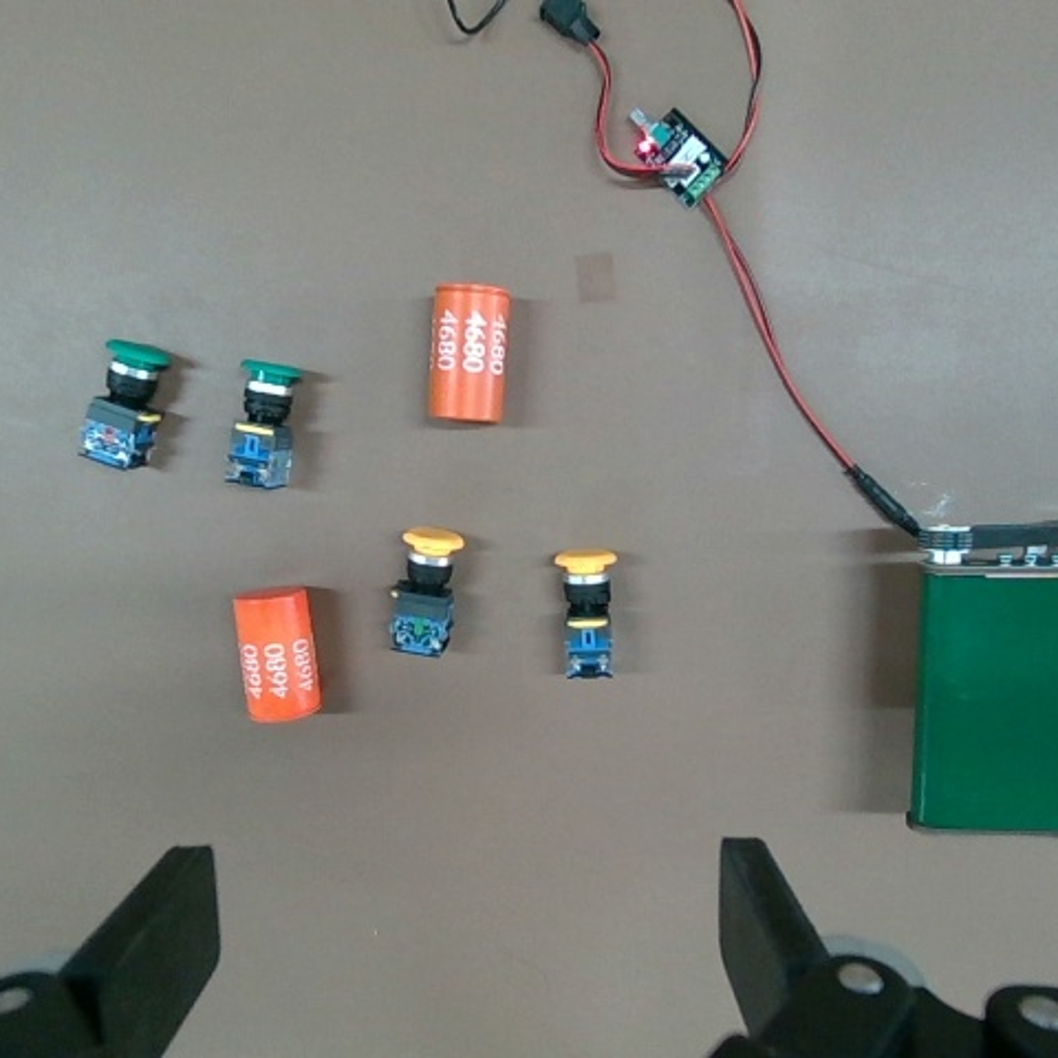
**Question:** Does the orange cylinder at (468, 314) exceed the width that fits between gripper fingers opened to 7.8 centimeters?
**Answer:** No.

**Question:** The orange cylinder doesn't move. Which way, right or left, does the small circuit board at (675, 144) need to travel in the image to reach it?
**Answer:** left

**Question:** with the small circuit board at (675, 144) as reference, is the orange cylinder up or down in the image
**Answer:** down

